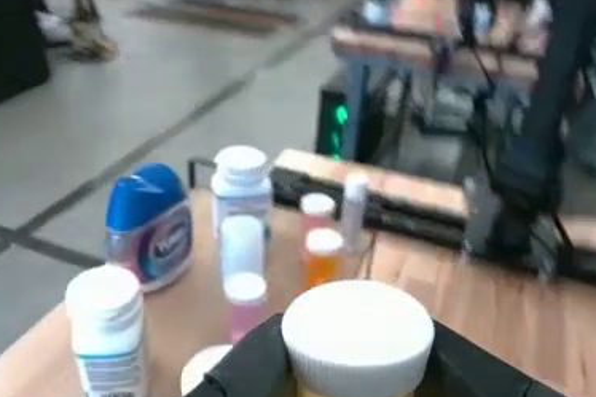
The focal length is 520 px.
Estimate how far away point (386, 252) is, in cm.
73.6
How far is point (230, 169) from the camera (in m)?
0.425
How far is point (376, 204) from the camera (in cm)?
80.8
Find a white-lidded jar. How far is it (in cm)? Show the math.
Pixel: (102, 294)
Endpoints: (73, 345), (142, 335)
Apparent size = √((142 - 73)² + (345 - 335)²) = 70 px
Real size ≈ 3.8 cm
Depth = focal length × real size / apparent size = 520 × 3.8 / 70 = 28.2 cm
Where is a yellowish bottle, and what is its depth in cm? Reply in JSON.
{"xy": [357, 326], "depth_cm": 9.0}
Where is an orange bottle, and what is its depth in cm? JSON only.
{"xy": [325, 243], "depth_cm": 38.3}
